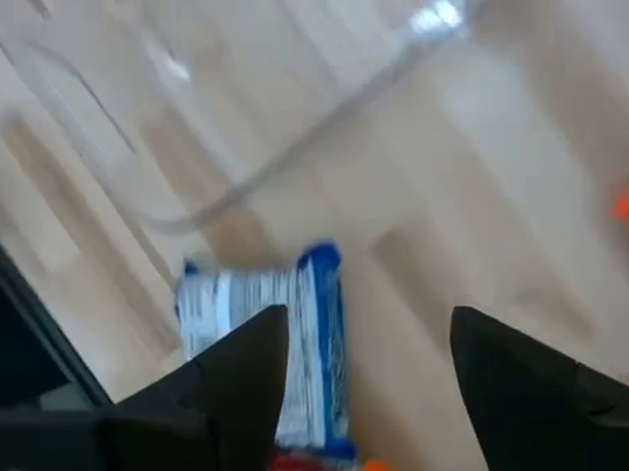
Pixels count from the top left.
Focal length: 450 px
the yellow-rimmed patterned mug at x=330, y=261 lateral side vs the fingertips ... not in view
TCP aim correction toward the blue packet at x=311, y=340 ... left: 2.5 centimeters, down: 8.0 centimeters
